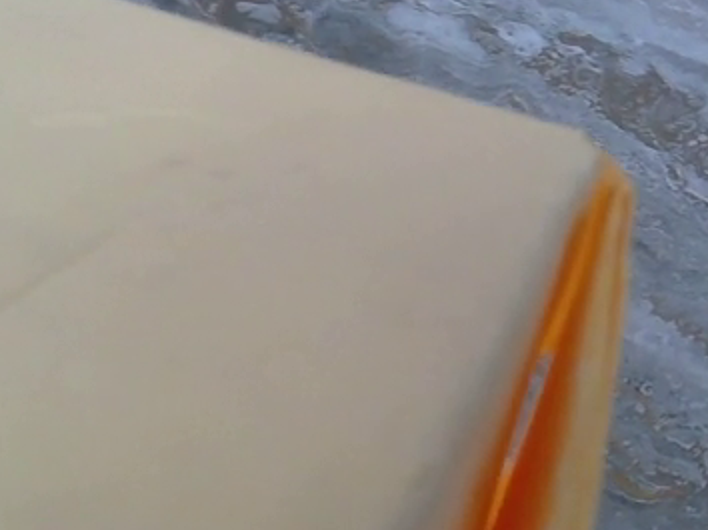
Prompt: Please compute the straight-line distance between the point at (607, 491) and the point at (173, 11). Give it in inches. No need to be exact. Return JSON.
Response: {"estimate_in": 9}

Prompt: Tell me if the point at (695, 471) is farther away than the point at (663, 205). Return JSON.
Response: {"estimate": false}

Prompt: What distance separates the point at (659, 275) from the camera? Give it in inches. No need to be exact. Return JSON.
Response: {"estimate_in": 10}

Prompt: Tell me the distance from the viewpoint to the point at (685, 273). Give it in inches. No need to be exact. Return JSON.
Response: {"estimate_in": 10}

